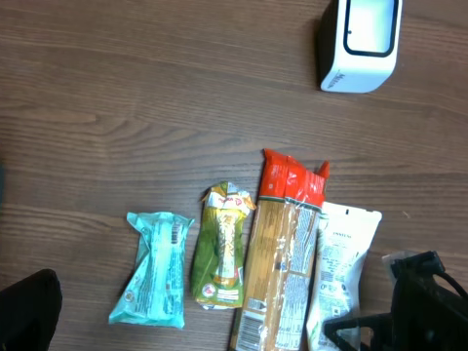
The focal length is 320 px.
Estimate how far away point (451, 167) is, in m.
0.48
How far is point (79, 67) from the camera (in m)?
0.41
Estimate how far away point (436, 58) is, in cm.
51.0
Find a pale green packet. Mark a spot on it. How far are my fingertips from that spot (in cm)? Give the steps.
Where the fingertips would meet: pixel (218, 288), depth ≈ 9.5 cm
Pale green packet: pixel (149, 305), depth ≈ 34.0 cm
Forward = object depth − fingertip depth = 34.0 − 9.5 = 24.5 cm
Right of the fingertips ≈ -7.7 cm
Down from the fingertips ≈ 10.5 cm
Distance = √(forward² + right² + down²) = √(24.5² + (-7.7)² + 10.5²) = 27.7 cm
